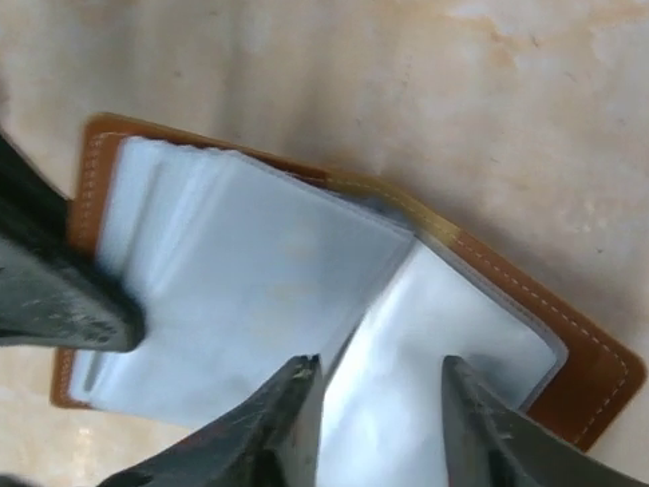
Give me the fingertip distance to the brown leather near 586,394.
Looks like 0.05 metres.

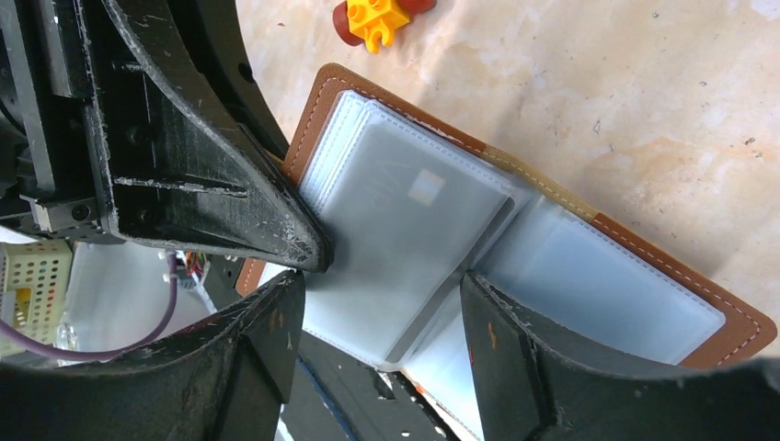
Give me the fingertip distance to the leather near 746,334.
Looks like 0.12 metres.

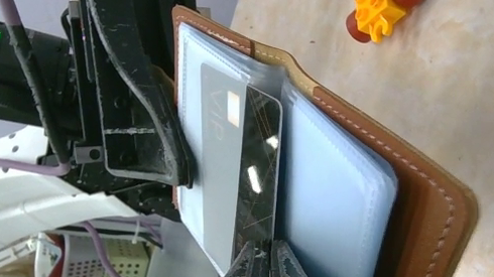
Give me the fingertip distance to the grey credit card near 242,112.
Looks like 0.05 metres.

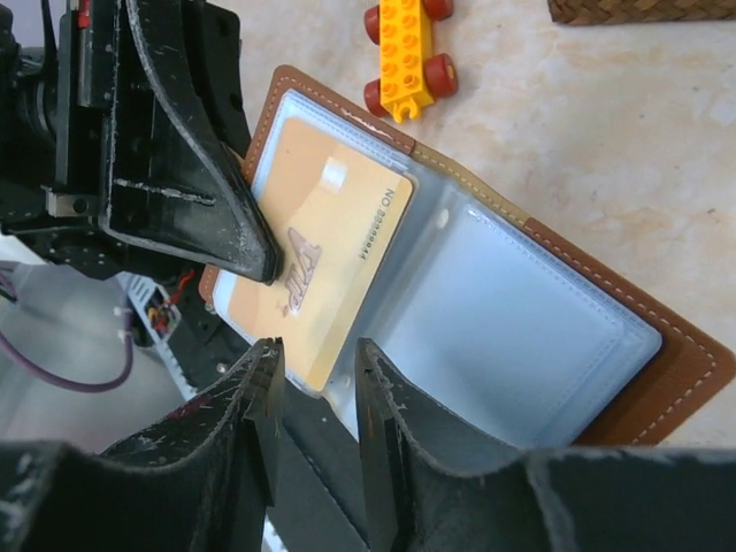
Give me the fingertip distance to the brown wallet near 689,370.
Looks like 0.10 metres.

